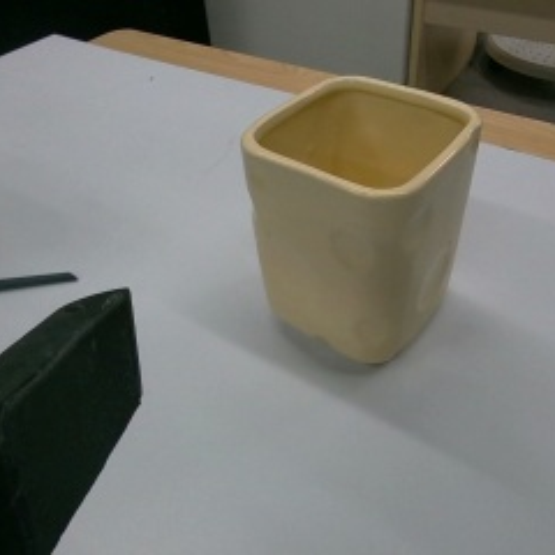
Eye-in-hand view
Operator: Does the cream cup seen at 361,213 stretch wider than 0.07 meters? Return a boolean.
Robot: true
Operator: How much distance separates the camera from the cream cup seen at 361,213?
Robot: 7.1 inches
